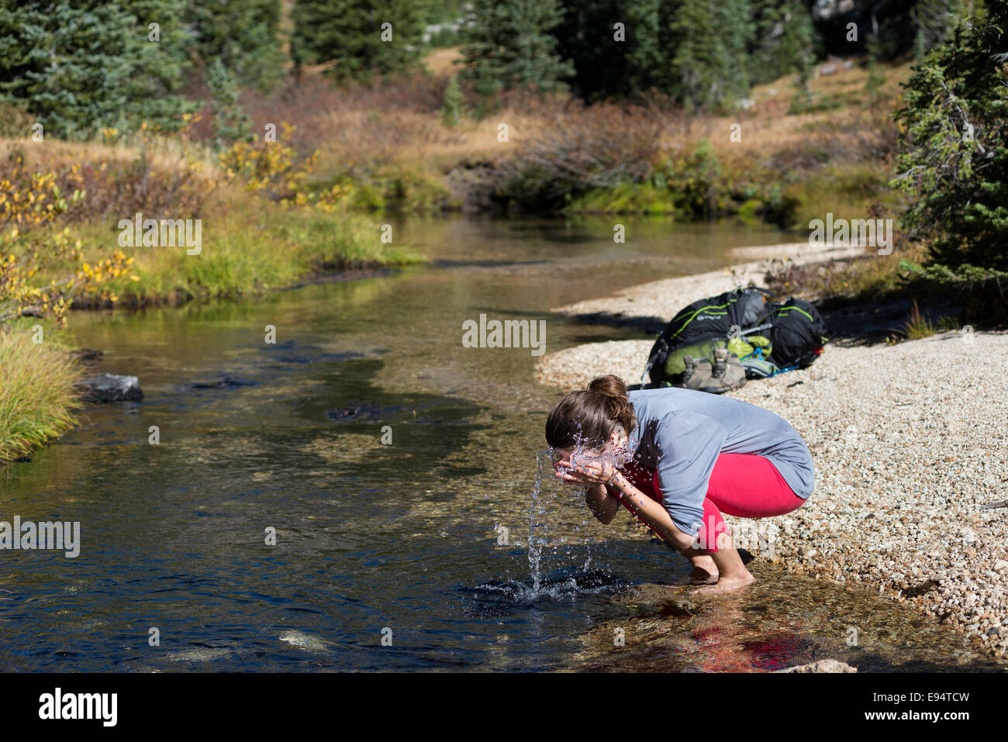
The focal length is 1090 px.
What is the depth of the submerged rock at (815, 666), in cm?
498.8
